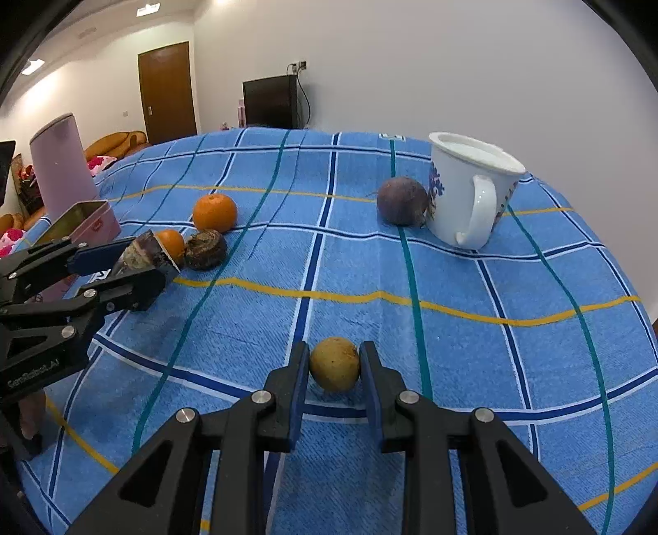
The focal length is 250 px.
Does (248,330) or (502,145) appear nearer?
(248,330)

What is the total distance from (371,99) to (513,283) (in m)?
1.37

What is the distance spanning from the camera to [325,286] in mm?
178

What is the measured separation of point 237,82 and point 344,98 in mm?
1607

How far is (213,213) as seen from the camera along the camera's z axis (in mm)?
213

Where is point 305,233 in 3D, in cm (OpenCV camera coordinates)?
(-2.4, -4.5, 22.4)

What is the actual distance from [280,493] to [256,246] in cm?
18.4

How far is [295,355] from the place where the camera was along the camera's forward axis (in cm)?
10.5

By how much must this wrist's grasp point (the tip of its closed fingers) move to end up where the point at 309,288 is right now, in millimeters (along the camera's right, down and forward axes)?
(-17, -33, 48)

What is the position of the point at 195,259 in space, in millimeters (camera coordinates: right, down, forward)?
(-111, -20, 184)

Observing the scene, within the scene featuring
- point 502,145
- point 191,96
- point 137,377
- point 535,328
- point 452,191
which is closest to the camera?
point 137,377

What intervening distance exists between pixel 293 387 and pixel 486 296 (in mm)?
171

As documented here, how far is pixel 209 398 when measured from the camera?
11.6cm

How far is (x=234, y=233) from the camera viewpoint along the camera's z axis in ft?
0.76

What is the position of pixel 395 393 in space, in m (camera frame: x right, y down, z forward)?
(0.022, 0.039, 0.082)

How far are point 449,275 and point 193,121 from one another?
4.64 m

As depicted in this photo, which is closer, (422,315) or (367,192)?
(422,315)

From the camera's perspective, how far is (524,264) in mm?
193

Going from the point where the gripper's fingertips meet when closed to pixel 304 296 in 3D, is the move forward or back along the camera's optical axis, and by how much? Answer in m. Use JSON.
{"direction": "forward", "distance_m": 0.042}

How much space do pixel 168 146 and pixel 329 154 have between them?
0.31 m

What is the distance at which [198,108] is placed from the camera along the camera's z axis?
2.91m

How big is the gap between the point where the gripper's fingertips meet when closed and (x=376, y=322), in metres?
0.04

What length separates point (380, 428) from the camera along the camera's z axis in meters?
0.07

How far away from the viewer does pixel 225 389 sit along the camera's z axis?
0.398 feet

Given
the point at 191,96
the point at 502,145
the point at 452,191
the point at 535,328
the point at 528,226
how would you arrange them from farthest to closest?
the point at 191,96, the point at 502,145, the point at 528,226, the point at 452,191, the point at 535,328

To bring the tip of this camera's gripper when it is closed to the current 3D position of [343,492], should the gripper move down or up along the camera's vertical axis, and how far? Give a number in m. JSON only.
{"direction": "down", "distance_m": 0.059}

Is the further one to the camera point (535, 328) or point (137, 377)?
point (535, 328)
